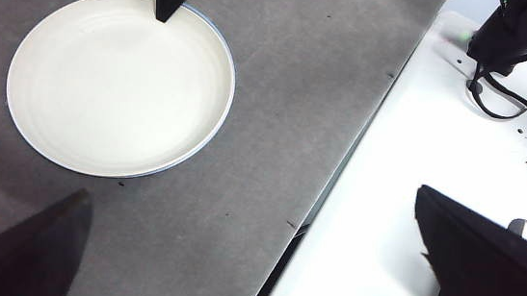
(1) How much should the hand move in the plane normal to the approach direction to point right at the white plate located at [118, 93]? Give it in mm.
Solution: left: 137, down: 80
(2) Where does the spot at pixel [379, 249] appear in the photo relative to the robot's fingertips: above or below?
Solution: below
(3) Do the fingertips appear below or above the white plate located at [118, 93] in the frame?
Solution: below
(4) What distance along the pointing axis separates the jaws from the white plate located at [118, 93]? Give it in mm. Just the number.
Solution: 303
